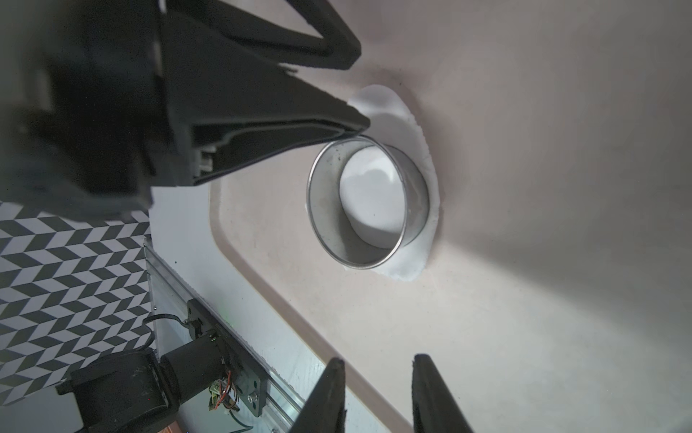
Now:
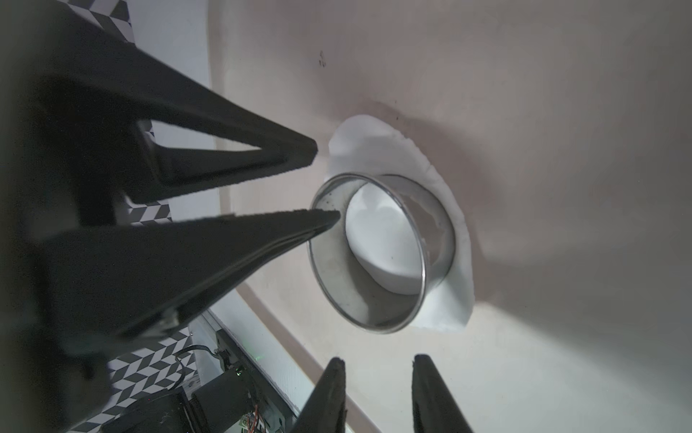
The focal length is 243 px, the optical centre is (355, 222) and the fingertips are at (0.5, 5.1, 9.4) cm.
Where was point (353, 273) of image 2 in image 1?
[338, 217]
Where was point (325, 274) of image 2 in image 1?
[315, 209]
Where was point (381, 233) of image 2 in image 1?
[369, 193]
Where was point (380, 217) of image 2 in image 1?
[372, 178]
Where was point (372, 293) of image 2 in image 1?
[350, 237]
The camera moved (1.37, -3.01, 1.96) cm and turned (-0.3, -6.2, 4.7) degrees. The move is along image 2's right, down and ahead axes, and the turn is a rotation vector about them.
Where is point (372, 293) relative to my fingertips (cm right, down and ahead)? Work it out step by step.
Match in image 1: (350, 237)
Lens distortion: small
Corrected for the turn = (350, 237) rotated by (0.3, 6.2, -4.7) degrees = (378, 235)
Parallax in y = 235 - 293 = -58 px
Pixels from centre = 235 - 222 = 13 px
Depth = (focal length * move down - pixels from centre * move ahead) / parallax = (243 * (-3.01) - 13 * 1.96) / (-58) = (-731.43 - 25.48) / (-58) = -756.91 / (-58) = 13.1 cm
Right of the camera ≈ 0.9 cm
Down from the camera ≈ 3.5 cm
Offset = (right, down, depth) - fingertips = (0.9, 3.5, 13.1) - (0.5, 5.1, 9.4) = (0.4, -1.6, 3.7) cm
Between the fingers? no
